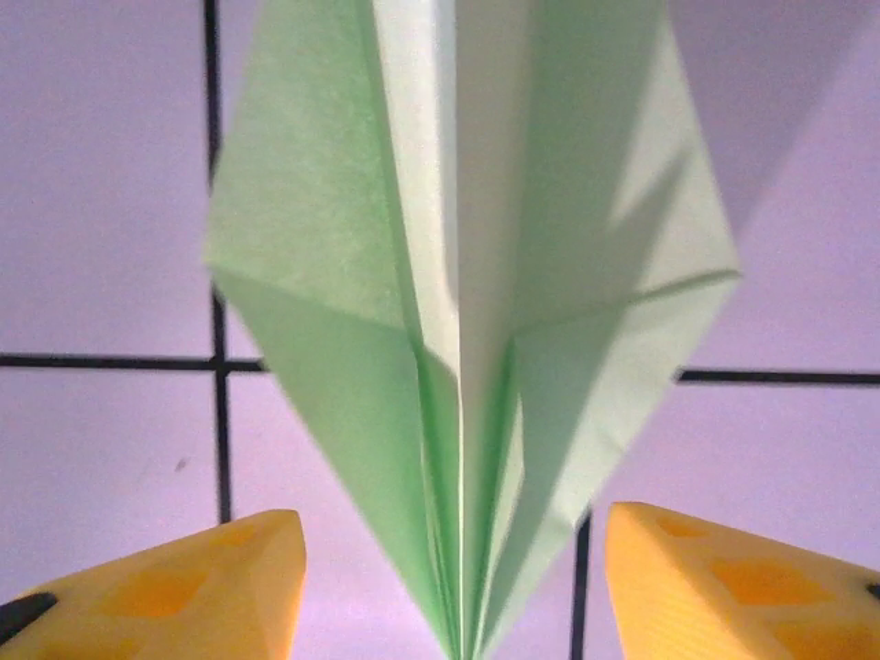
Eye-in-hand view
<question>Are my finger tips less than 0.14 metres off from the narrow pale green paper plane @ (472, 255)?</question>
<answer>yes</answer>
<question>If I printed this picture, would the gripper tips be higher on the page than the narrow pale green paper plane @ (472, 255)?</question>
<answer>no</answer>
